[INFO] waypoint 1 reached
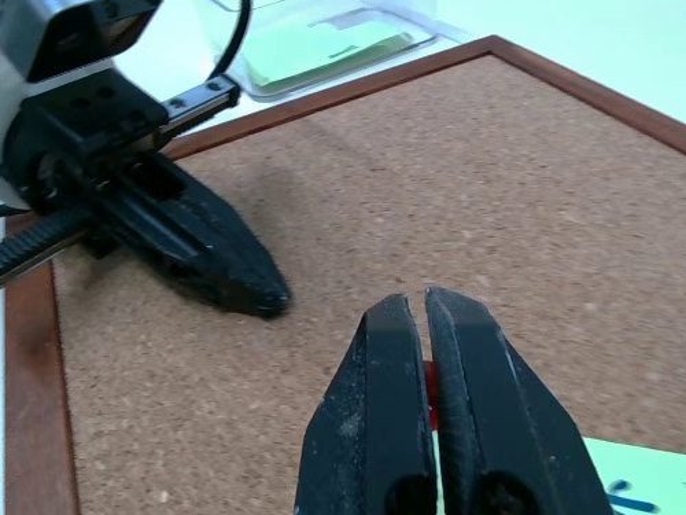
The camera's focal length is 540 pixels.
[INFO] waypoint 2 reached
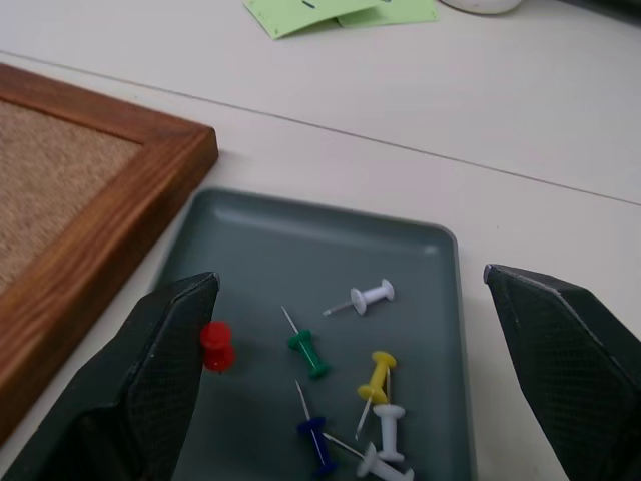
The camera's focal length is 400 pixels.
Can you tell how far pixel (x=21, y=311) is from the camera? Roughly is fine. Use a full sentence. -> Seen from the camera, pixel (x=21, y=311) lies at a depth of 104 mm.
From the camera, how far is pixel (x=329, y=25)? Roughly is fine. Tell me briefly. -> The distance from the camera to pixel (x=329, y=25) is 252 mm.
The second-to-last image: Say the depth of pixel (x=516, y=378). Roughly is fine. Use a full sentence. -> Seen from the camera, pixel (x=516, y=378) lies at a depth of 72 mm.
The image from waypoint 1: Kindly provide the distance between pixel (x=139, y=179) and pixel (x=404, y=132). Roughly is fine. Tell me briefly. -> Pixel (x=139, y=179) and pixel (x=404, y=132) sit about 129 mm from each other.
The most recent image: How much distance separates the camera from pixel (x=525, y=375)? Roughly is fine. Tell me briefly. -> From the lens, pixel (x=525, y=375) is about 84 mm away.
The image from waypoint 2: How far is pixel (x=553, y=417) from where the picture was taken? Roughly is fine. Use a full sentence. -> As far as I can tell, pixel (x=553, y=417) is 74 mm from the camera.
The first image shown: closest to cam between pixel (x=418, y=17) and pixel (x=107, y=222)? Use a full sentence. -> Between pixel (x=418, y=17) and pixel (x=107, y=222), the lens is nearest to pixel (x=107, y=222).
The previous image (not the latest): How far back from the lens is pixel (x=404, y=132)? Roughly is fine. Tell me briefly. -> The distance between the lens and pixel (x=404, y=132) is 267 mm.
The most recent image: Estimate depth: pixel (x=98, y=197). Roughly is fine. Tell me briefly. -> The camera sees pixel (x=98, y=197) at a depth of 130 mm.
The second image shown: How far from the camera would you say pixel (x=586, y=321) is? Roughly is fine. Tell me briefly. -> The depth of pixel (x=586, y=321) is 67 mm.
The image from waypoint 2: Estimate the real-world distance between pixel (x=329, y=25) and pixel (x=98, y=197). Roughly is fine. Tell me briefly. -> Pixel (x=329, y=25) and pixel (x=98, y=197) sit about 193 mm from each other.
